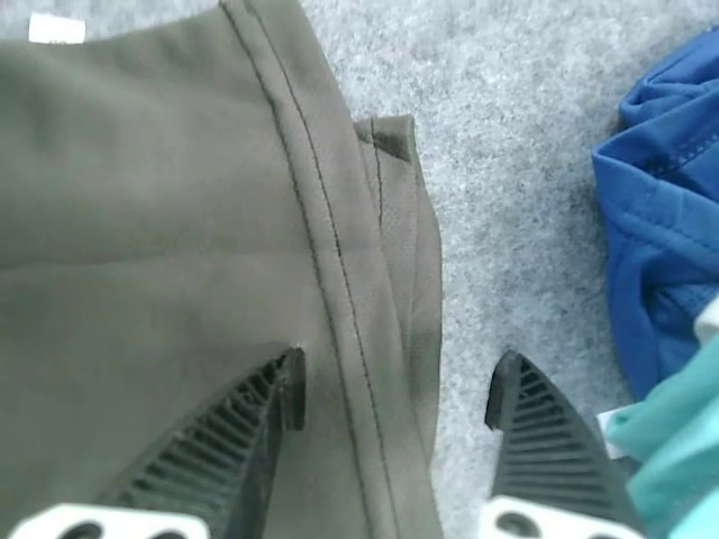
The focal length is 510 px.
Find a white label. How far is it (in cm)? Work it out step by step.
Location: (48, 28)
Edge pixels: (29, 28), (84, 28)
Size in pixels = 84 - 29 = 55 px
Physical size ≈ 1.6 cm
Distance from the camera = focal length × physical size / size in pixels = 510 × 1.6 / 55 = 14.8 cm
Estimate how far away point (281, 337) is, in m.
0.14
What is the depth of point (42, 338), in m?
0.13
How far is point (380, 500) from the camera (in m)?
0.14
